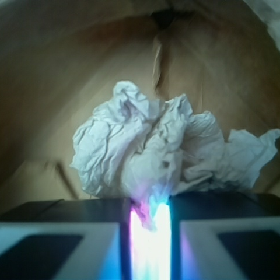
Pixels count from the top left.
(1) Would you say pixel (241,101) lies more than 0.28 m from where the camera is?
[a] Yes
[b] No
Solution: b
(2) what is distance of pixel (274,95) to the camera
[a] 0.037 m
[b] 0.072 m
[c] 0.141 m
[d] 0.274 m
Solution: c
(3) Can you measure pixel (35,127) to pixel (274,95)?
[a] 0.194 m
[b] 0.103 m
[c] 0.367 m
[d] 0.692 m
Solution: a
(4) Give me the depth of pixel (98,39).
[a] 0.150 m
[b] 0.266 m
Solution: a
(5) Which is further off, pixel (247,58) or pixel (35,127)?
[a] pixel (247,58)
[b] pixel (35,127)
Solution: b
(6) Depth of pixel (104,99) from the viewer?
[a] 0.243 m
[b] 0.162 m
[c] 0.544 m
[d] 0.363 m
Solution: b
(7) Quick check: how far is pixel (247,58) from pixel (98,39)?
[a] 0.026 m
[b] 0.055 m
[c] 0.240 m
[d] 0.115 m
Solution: d
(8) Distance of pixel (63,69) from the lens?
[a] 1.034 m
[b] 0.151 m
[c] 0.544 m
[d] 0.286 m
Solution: b
